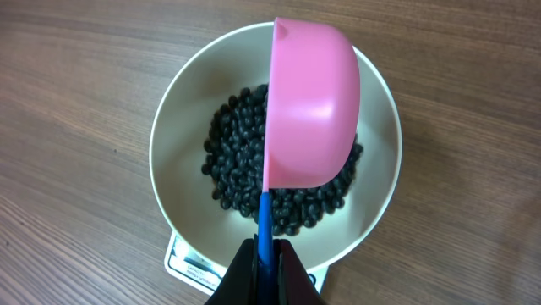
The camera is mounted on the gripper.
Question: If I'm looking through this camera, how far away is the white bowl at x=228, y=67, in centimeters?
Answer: 22.2 cm

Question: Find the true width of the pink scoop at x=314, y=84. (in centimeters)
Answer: 3.5 cm

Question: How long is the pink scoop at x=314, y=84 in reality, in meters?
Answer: 0.066 m

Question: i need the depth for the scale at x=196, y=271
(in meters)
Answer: 0.266 m

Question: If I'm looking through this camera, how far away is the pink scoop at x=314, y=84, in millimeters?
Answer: 100 mm

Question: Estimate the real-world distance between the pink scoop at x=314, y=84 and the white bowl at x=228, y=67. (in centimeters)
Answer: 13.9 cm

